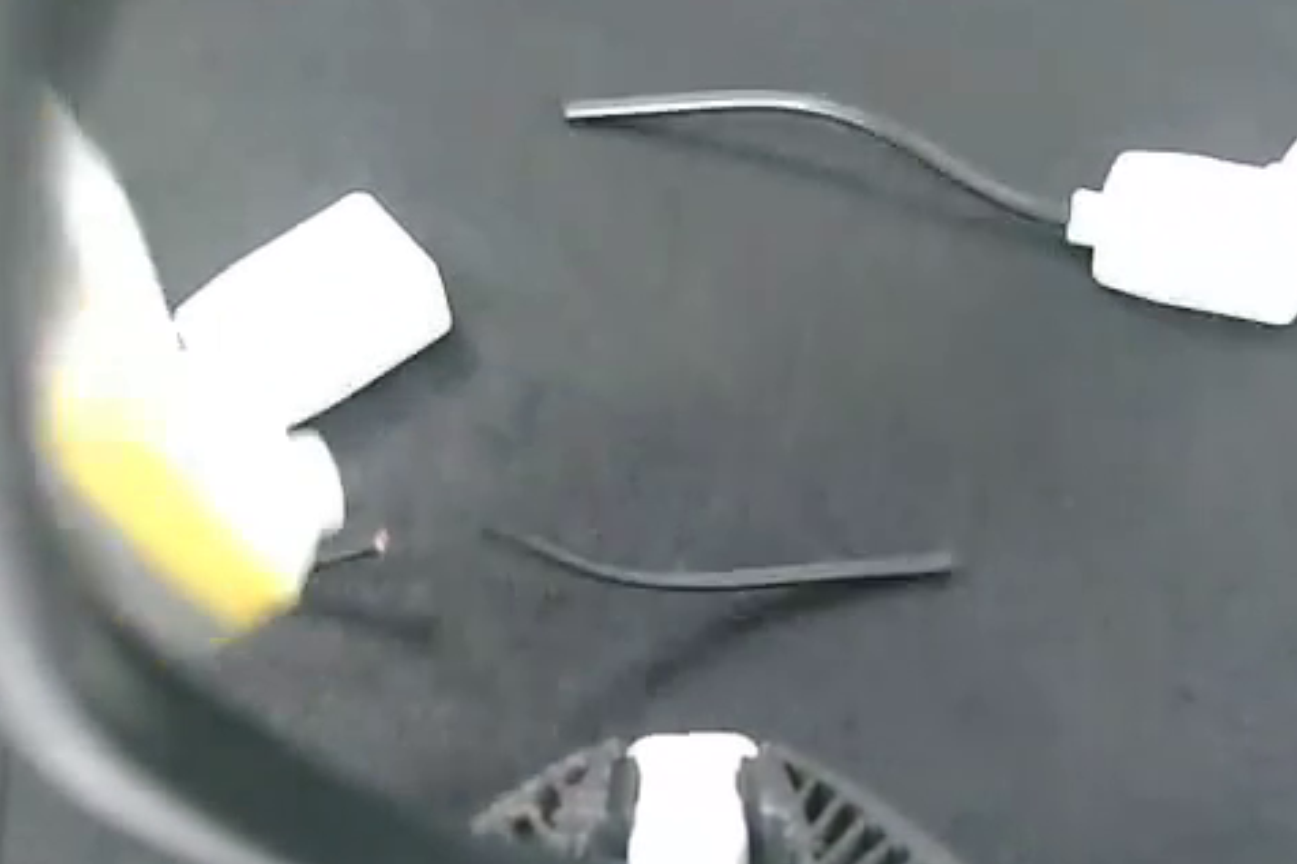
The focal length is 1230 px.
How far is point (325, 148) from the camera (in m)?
0.27
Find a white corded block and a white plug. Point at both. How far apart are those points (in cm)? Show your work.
White corded block: at (688, 824), depth ≈ 11.8 cm
White plug: at (1202, 233), depth ≈ 26.7 cm
Gap across the image ≈ 13.9 cm
Depth gap = 26.7 − 11.8 = 14.9 cm
Distance = √(gap across the image² + depth gap²) = √(13.9² + 14.9²) = 20.4 cm
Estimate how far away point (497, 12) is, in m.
0.29
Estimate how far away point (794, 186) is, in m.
0.28
